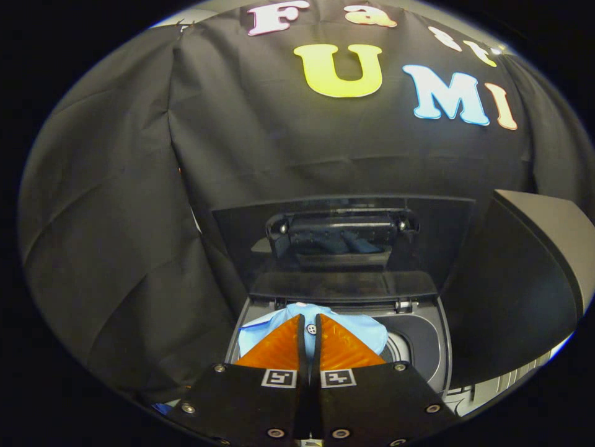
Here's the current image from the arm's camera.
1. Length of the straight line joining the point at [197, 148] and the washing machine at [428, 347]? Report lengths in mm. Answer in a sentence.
The distance from the point at [197, 148] to the washing machine at [428, 347] is 820 millimeters.
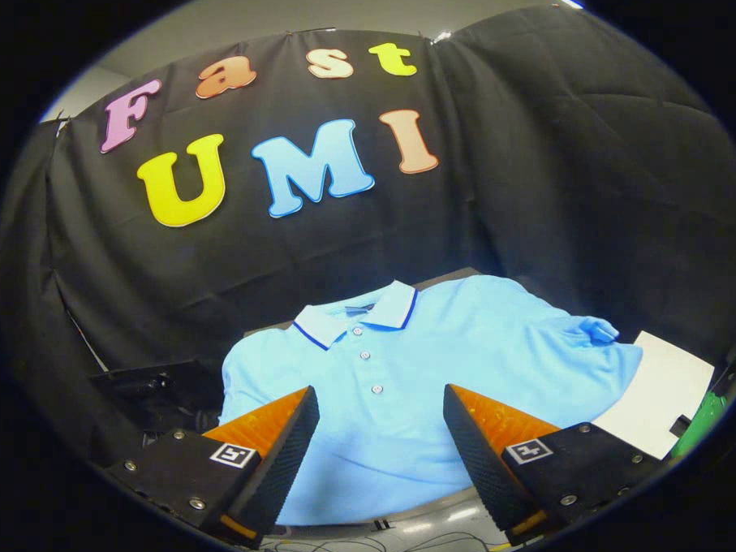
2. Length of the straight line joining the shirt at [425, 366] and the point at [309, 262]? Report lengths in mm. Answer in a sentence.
The distance from the shirt at [425, 366] to the point at [309, 262] is 698 millimeters.
